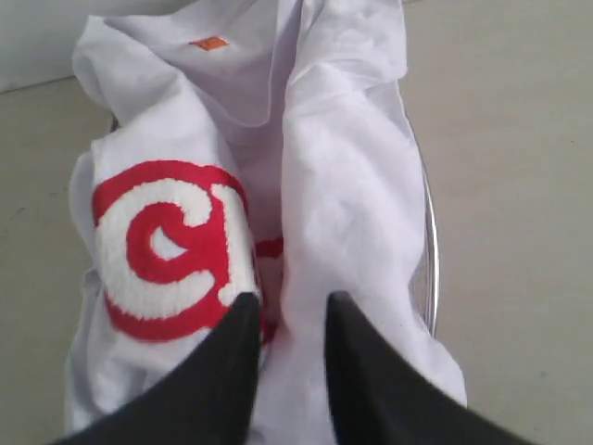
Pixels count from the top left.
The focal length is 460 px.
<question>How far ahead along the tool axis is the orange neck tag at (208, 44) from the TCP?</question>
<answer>Something like 24 centimetres.</answer>
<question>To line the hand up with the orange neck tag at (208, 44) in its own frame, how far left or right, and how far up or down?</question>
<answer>Move 6 centimetres to the left and 6 centimetres up.</answer>
